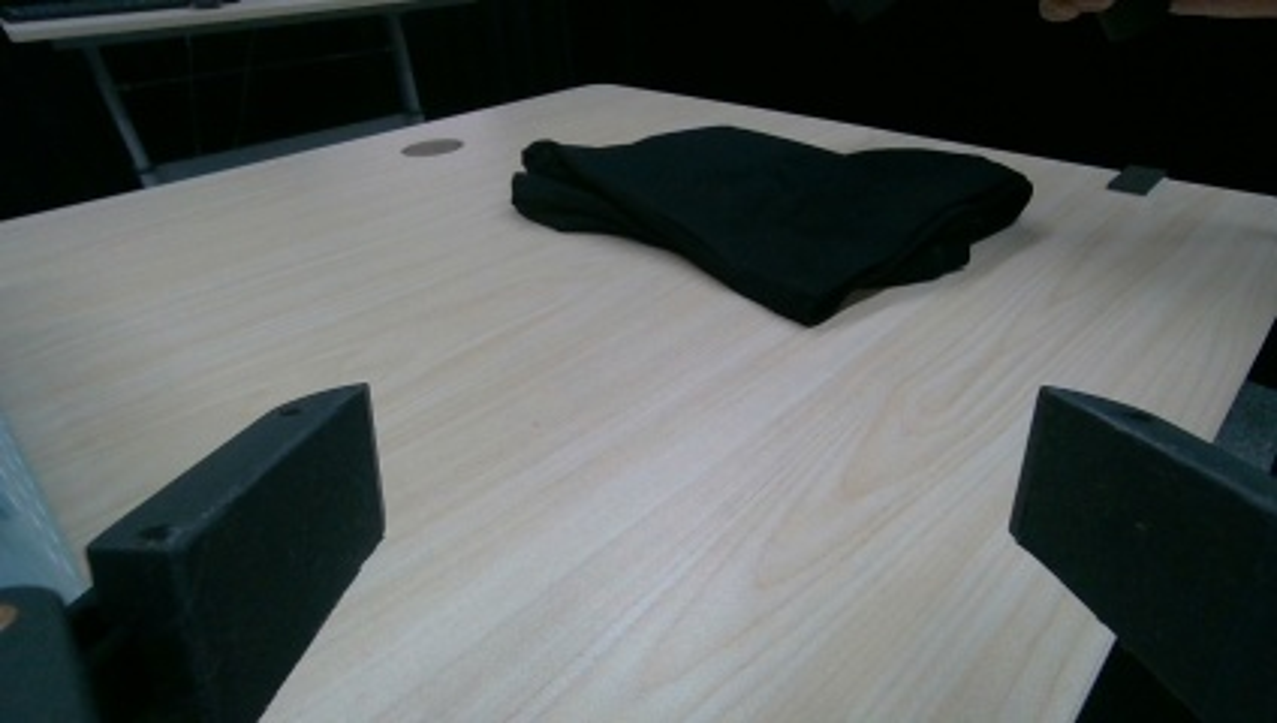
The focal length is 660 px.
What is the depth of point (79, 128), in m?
1.629
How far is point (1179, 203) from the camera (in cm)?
36.0
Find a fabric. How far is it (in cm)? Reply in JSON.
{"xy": [805, 221], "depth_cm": 32.1}
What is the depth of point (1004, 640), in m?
0.153
